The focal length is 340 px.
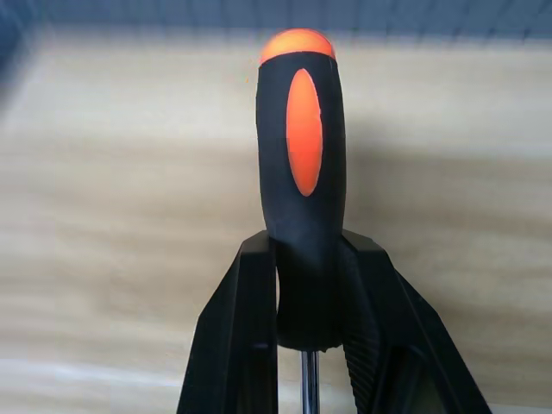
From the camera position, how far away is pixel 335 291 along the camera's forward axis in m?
0.085

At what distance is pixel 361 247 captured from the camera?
3.14 inches

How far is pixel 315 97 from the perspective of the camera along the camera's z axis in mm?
85

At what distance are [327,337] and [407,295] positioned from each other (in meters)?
0.026

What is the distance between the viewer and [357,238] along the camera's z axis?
0.088 m

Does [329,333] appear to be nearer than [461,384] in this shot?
No

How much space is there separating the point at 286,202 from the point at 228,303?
30 millimetres

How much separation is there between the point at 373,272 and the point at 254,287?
2.5 centimetres

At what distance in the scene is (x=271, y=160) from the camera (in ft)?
0.290

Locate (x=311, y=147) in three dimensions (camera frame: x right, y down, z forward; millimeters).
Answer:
(9, -15, 85)

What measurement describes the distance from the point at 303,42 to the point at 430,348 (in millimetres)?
77

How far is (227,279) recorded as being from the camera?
74 millimetres

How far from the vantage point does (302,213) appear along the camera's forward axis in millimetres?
85

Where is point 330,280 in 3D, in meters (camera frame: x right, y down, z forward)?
(0.014, 0.018, 0.085)

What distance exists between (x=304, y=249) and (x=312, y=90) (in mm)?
40

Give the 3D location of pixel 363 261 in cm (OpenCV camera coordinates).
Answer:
(1.9, 1.2, 7.4)

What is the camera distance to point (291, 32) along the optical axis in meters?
0.091

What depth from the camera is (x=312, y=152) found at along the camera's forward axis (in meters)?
0.085
